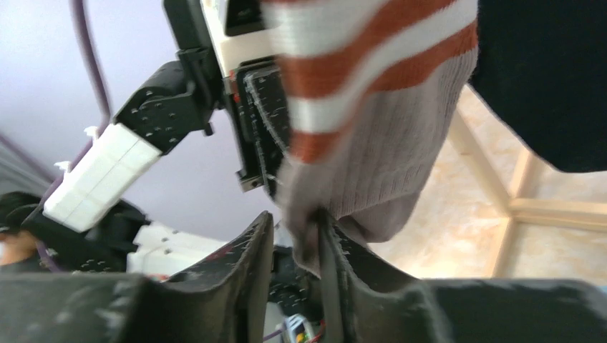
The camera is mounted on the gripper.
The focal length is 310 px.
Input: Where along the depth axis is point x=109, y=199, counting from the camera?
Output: About 34.8 cm.
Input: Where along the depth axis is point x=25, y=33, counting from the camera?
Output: About 53.3 cm.
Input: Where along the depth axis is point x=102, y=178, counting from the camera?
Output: About 32.9 cm.
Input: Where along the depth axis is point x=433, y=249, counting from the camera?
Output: About 47.5 cm.
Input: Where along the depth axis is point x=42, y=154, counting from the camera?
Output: About 63.5 cm.
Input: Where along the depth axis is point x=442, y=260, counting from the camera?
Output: About 45.3 cm.
